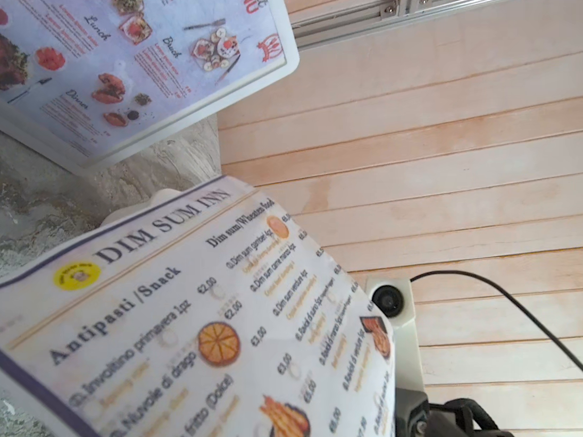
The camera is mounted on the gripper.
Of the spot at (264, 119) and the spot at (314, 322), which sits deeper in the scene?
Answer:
The spot at (264, 119).
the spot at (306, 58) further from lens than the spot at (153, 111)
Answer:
yes
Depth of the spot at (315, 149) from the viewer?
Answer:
The spot at (315, 149) sits about 702 mm away.
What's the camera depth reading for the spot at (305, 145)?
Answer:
Close to 706 mm.
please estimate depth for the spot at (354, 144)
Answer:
It's roughly 691 mm from the lens.
